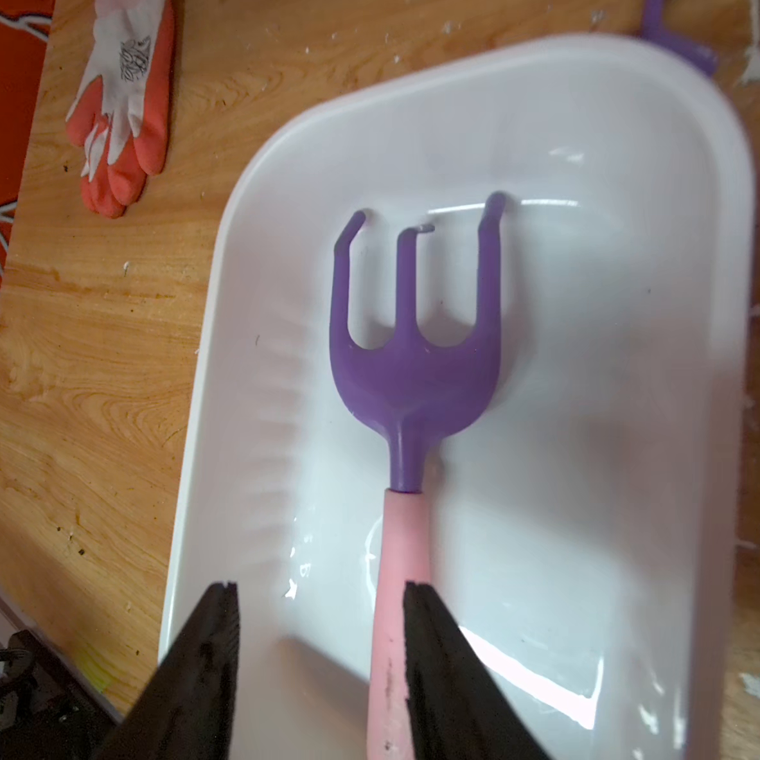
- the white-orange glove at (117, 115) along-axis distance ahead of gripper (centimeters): 29
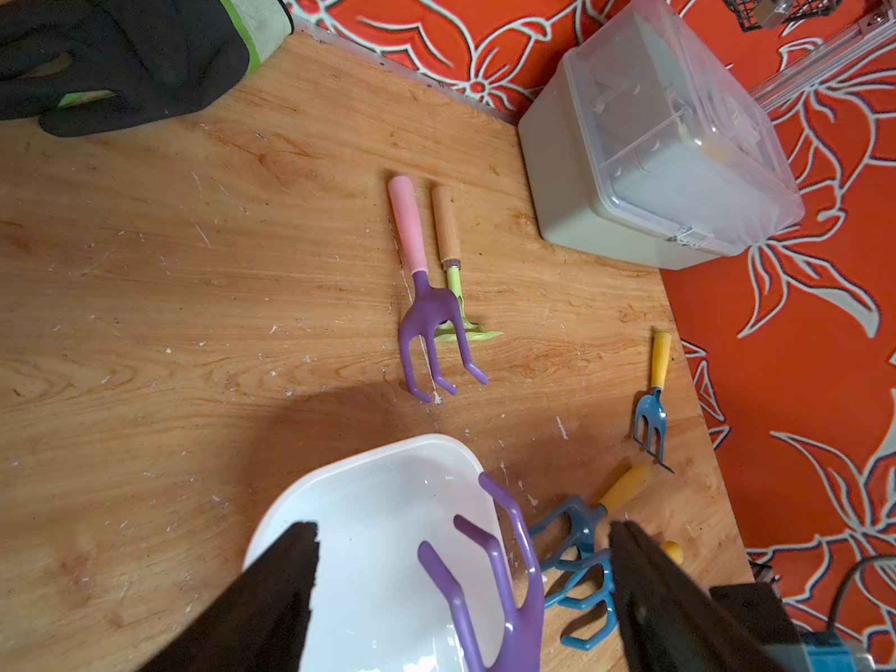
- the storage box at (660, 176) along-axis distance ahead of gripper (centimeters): 38
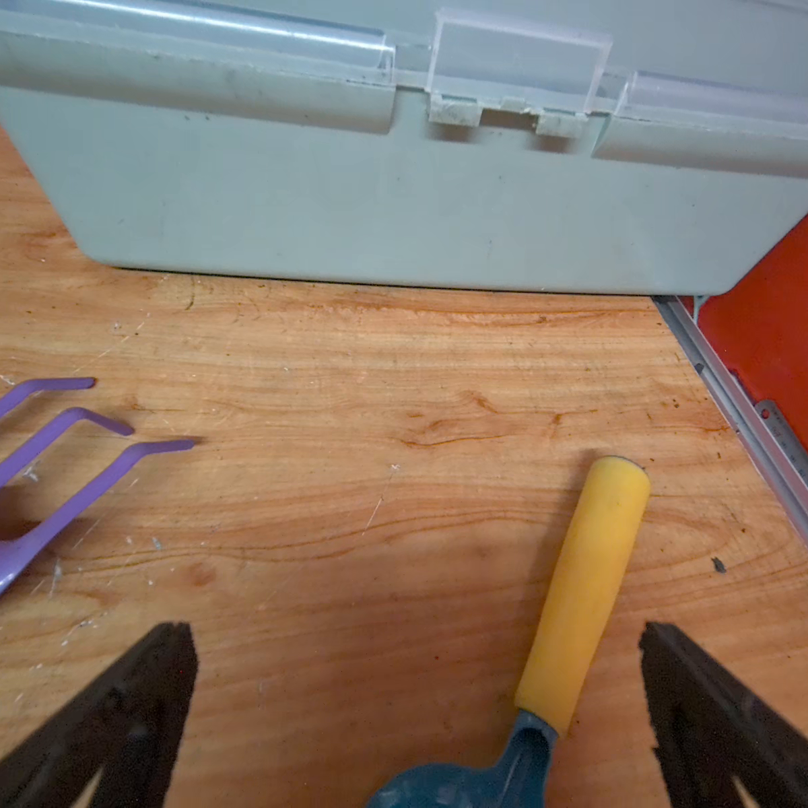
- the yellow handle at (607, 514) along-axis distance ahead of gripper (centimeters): 8
